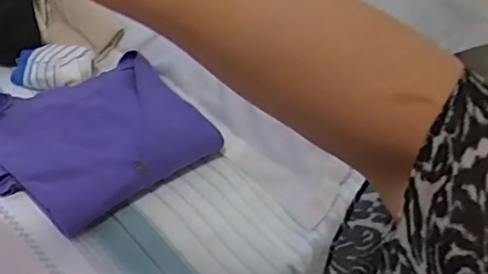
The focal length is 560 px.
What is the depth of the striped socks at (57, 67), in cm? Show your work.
Edges: (11, 74), (94, 57)
Physical size ≈ 11.3 cm
Size in pixels = √((94 - 11)² + (74 - 57)²) = 85 px
Distance = focal length · physical size / size in pixels = 560 · 11.3 / 85 = 74.4 cm
